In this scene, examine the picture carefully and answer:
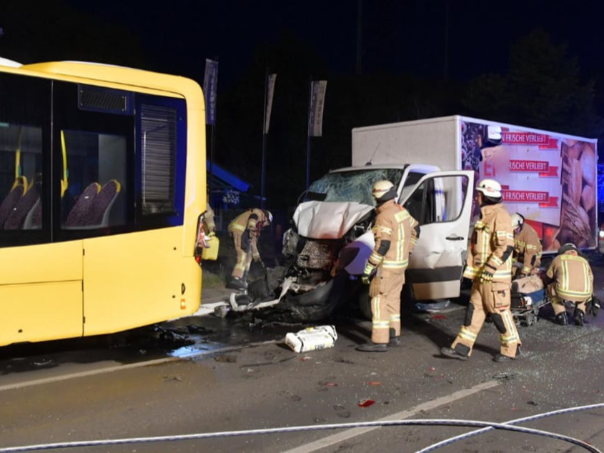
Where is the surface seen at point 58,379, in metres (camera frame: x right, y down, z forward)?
(-2.17, 1.37, 6.02)

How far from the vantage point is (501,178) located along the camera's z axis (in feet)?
36.9

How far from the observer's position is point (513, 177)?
11.6m

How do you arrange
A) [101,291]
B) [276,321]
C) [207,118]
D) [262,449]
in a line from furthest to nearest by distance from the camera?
1. [207,118]
2. [276,321]
3. [101,291]
4. [262,449]

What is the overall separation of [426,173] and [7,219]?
5902mm

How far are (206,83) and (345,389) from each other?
12318 mm

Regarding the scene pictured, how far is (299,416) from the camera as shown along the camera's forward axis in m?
5.09

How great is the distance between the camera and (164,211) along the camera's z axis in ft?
22.3

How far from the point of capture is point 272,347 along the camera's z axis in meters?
7.41

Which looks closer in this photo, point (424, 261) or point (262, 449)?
point (262, 449)

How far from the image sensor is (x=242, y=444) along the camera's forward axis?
449 cm

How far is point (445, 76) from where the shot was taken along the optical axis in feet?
176

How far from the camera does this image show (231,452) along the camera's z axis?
435 centimetres

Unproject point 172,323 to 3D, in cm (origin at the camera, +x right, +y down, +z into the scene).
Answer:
(-171, 128, 884)

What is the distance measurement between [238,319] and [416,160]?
3863 mm

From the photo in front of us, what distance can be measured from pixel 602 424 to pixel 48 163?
5.11 metres

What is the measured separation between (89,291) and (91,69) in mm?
2100

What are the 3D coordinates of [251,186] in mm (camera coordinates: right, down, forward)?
(-2346, -1835, 30951)

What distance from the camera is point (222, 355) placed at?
7.03 metres

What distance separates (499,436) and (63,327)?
3.85 metres

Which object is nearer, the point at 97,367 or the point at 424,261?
the point at 97,367

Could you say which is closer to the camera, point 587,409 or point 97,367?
point 587,409

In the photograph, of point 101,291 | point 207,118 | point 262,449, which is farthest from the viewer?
point 207,118
